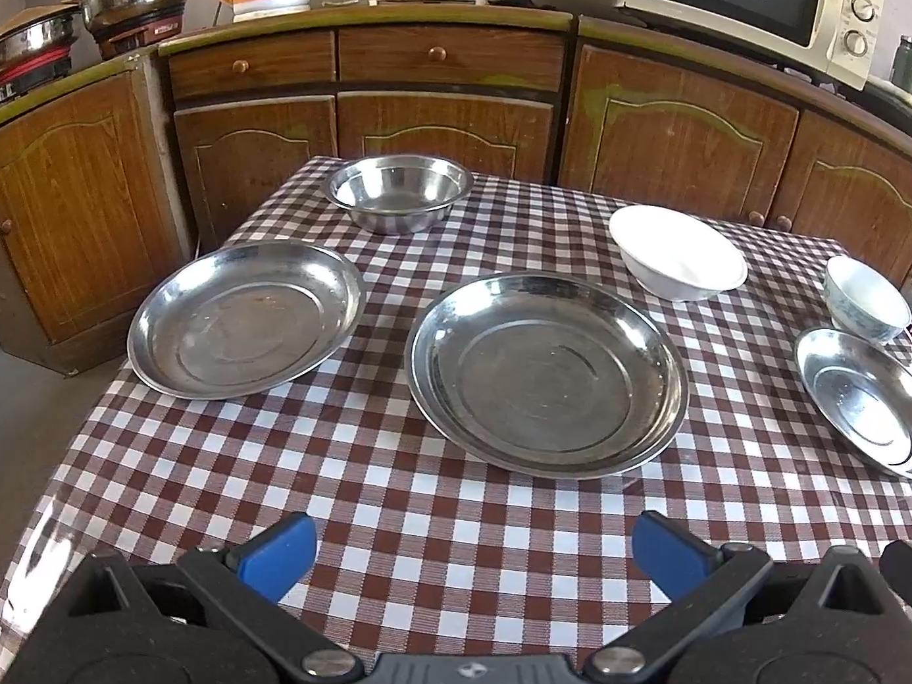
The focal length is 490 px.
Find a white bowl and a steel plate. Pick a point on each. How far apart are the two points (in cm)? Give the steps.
White bowl: pixel (674, 253), depth ≈ 50.5 cm
Steel plate: pixel (538, 372), depth ≈ 39.0 cm
Difference in the image plane ≈ 22.7 cm
Depth difference = 50.5 - 39.0 = 11.5 cm
Straight-line distance = sqrt(difference in the image plane^2 + depth difference^2) = sqrt(22.7^2 + 11.5^2) = 25.4 cm
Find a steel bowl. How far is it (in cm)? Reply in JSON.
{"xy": [392, 194], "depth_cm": 55.5}
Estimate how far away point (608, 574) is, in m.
0.279
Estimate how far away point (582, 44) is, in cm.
59.1
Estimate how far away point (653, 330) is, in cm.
39.5
